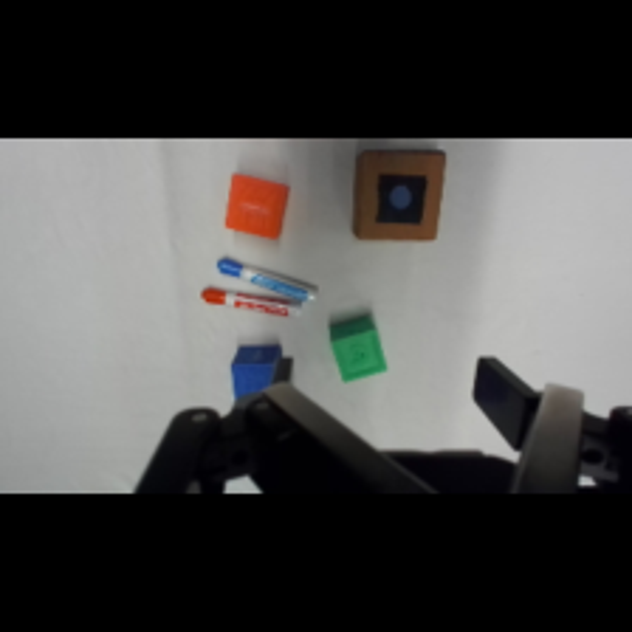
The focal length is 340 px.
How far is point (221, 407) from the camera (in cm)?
48.7
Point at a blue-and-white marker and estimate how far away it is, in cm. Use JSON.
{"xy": [292, 289], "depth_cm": 42.3}
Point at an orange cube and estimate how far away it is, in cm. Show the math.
Location: (255, 207)
Edges: (231, 201), (283, 212)
Size in pixels = √((283 - 231)² + (212 - 201)²) = 53 px
Actual size ≈ 5.5 cm
Depth = focal length × actual size / size in pixels = 340 × 5.5 / 53 = 35.3 cm
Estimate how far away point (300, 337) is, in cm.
45.4
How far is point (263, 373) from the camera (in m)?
0.42
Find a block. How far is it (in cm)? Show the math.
Location: (356, 342)
Edges: (350, 323), (365, 375)
Size in pixels = √((365 - 350)² + (375 - 323)²) = 54 px
Actual size ≈ 6.6 cm
Depth = focal length × actual size / size in pixels = 340 × 6.6 / 54 = 41.6 cm
